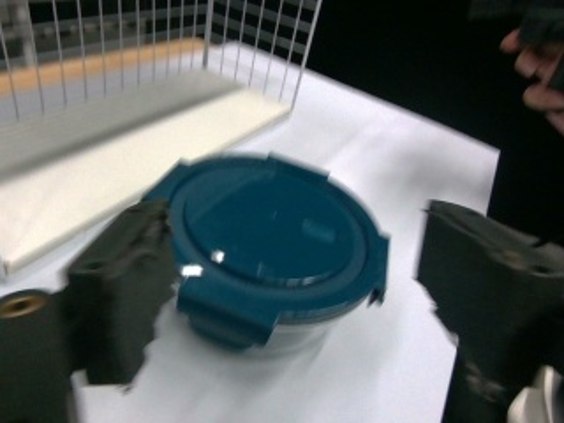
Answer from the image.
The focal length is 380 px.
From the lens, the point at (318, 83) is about 0.659 metres away.
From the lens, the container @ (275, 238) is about 0.225 metres away.
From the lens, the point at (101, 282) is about 0.062 metres away.
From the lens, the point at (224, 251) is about 0.207 metres away.
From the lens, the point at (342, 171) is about 0.446 metres away.
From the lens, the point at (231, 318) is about 0.183 metres away.
